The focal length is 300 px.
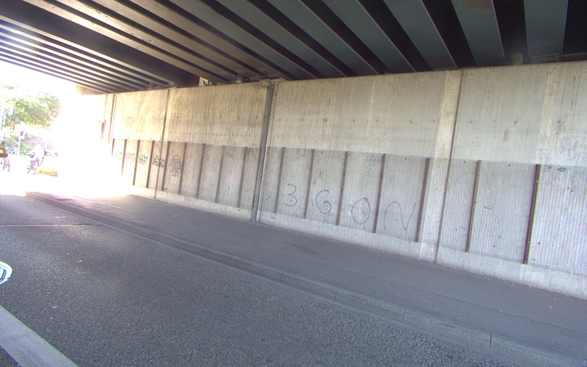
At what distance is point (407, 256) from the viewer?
743cm

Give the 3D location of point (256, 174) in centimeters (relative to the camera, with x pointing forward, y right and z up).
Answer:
(999, -125, 55)

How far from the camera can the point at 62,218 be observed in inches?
306

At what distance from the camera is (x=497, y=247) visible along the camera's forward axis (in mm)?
6524

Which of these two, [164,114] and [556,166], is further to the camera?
[164,114]

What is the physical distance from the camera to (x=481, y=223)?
670cm

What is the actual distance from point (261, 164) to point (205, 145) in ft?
9.34

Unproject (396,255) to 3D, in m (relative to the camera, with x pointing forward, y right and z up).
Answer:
(7.55, 2.55, -1.52)

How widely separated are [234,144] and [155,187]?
4.65m

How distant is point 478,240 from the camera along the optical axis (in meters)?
6.70

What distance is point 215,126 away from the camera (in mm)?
11126

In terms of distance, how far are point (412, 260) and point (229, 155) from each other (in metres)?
6.82

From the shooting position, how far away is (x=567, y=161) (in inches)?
236

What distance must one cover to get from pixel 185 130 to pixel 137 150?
10.4ft

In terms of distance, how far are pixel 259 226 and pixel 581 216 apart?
7.58 m

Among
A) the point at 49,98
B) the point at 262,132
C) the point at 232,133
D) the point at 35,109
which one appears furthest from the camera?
the point at 49,98

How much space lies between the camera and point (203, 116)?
11522mm

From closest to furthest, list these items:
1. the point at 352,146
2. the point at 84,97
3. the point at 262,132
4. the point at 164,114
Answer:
1. the point at 352,146
2. the point at 262,132
3. the point at 164,114
4. the point at 84,97

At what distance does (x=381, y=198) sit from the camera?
25.7 ft

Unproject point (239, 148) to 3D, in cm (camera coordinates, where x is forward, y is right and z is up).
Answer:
(1043, -190, 145)

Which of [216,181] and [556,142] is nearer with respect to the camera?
[556,142]

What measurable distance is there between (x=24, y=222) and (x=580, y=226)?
37.9ft
